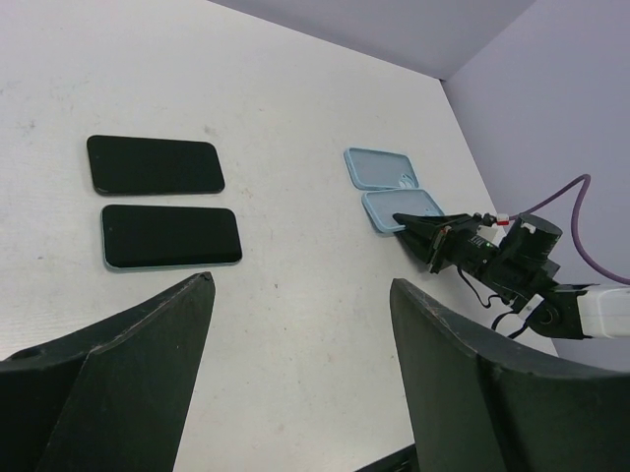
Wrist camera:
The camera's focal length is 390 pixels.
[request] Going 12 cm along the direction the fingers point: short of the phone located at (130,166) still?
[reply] yes
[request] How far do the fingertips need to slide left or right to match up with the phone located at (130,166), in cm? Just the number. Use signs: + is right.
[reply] -19.9
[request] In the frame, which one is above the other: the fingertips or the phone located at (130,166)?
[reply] the phone located at (130,166)
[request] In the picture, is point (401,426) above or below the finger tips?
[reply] below
